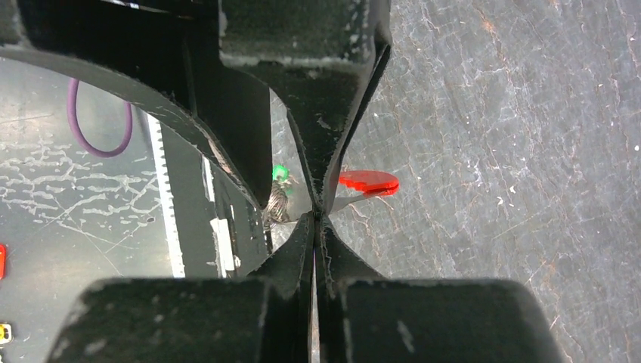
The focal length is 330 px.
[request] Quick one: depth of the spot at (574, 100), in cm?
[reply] about 46.5 cm
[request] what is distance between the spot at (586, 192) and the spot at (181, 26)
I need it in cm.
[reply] about 58.6 cm
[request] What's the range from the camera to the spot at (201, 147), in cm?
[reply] about 11.5 cm
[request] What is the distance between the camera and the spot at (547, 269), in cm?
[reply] about 48.0 cm
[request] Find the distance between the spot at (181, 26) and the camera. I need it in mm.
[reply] about 85 mm
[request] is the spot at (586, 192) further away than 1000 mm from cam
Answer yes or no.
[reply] no
